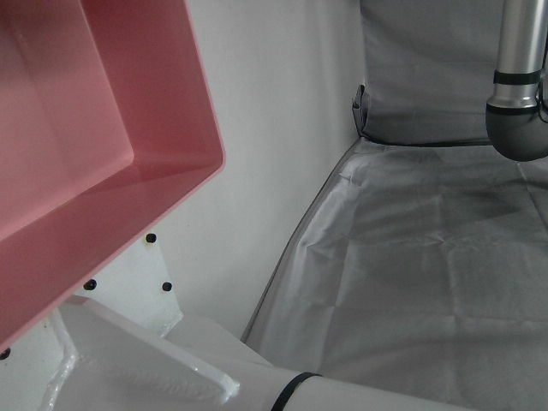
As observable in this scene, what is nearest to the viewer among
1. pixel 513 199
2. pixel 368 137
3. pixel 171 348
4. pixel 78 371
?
pixel 171 348

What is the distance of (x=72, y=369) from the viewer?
321 mm

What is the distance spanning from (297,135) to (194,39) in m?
0.485

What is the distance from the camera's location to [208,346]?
0.396m

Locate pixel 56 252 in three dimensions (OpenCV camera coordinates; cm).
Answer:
(-14.2, 3.1, 25.7)

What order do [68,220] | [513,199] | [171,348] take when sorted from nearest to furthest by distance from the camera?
[171,348]
[68,220]
[513,199]

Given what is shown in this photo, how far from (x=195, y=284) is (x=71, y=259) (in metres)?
0.261

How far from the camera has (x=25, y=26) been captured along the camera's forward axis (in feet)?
0.959

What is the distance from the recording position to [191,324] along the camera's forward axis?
1.444 feet

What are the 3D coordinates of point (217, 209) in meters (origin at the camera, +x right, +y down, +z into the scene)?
(-0.078, 0.005, 0.537)

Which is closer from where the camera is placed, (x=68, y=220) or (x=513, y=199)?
(x=68, y=220)

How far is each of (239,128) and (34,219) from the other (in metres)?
0.334

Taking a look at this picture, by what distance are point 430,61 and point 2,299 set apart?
1274mm

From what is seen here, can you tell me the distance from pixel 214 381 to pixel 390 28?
1.223 meters

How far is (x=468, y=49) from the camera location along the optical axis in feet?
3.805

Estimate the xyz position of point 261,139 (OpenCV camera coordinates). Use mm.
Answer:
(-23, -107, 647)

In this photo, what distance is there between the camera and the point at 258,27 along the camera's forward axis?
2.065 feet

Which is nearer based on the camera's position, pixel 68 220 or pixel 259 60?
pixel 68 220

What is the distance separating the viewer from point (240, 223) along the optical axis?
1.946 feet

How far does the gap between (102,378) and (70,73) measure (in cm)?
24.8

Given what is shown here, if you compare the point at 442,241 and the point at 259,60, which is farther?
the point at 442,241

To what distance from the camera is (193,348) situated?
1.296ft

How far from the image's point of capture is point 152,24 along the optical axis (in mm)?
321
